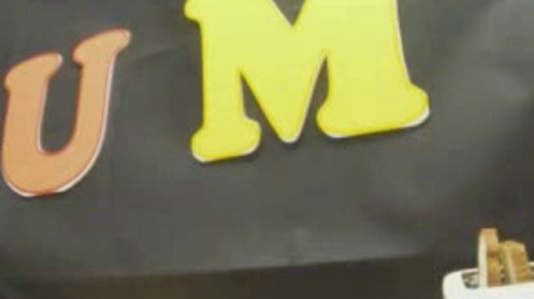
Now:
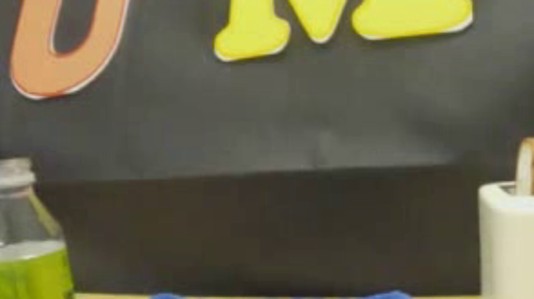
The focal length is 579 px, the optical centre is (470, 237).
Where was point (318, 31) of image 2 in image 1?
[287, 131]
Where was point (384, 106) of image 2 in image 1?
[351, 201]
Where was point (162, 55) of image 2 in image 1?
[143, 155]
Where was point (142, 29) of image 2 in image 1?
[123, 130]
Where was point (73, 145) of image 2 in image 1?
[66, 243]
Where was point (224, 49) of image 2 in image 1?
[200, 150]
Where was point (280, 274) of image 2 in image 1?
out of view
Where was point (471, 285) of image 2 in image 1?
out of view
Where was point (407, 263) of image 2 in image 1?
out of view
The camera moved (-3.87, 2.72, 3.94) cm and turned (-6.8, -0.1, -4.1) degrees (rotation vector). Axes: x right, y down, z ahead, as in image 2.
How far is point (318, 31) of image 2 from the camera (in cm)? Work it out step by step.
Same point in image 1: (287, 131)
Lens distortion: too large to triangulate
Depth by eye ≈ 67.5 cm
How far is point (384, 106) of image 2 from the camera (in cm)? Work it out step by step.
Same point in image 1: (351, 201)
Lens distortion: too large to triangulate
Depth by eye ≈ 67.1 cm
